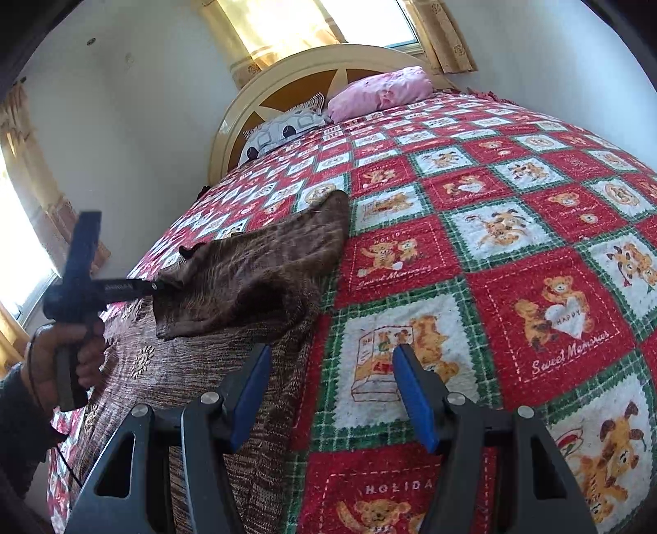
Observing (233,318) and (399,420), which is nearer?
(399,420)

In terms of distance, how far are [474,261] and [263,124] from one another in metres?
1.59

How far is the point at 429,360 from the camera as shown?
0.375 ft

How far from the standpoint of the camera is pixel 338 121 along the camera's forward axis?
1.07m

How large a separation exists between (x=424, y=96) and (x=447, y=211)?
107.7 centimetres

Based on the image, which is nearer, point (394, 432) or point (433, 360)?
point (394, 432)

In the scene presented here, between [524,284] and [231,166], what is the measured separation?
1.96 meters

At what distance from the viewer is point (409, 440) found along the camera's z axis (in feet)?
0.28

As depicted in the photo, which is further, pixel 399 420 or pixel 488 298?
pixel 488 298

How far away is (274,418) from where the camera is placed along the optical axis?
11.4 cm

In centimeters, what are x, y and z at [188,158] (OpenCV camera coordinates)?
(-116.4, -101.5, 164.1)

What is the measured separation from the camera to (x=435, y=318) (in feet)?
0.44

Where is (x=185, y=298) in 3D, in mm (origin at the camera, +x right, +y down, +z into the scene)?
(-154, 17, 236)

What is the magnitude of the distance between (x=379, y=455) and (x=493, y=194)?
24.4 cm

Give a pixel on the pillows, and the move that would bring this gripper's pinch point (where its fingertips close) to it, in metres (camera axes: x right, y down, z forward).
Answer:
(378, 93), offset (0.224, -0.935, 0.804)

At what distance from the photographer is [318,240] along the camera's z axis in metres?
0.23

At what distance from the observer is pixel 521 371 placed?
0.09 meters

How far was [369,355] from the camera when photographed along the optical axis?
0.13 meters

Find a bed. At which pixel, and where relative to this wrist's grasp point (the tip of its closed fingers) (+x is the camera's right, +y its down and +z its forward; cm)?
(513,230), offset (14.3, -7.7, 2.8)
